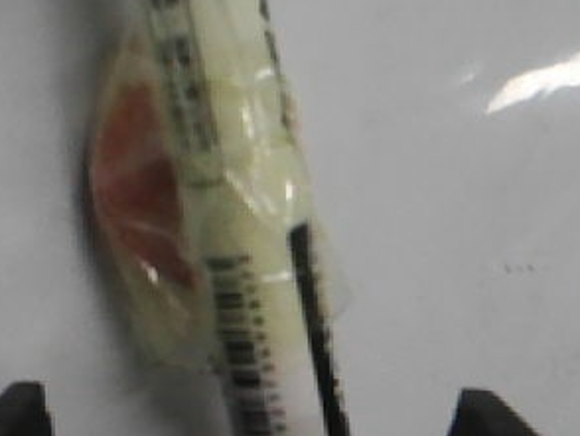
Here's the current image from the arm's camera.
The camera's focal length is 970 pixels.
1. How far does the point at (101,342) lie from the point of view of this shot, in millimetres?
132 millimetres
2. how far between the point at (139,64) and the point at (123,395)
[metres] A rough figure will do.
0.05 metres
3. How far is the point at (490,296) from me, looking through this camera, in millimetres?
157 millimetres
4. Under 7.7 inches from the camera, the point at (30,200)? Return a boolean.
true
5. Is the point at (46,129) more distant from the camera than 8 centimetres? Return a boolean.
true
